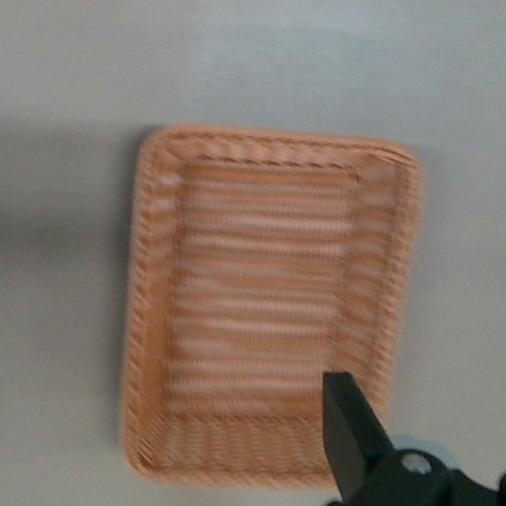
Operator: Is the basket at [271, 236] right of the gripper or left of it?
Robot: right
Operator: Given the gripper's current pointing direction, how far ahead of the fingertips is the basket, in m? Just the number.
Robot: 0.381
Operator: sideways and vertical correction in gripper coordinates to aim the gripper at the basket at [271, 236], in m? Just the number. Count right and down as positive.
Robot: 0.088, 0.040
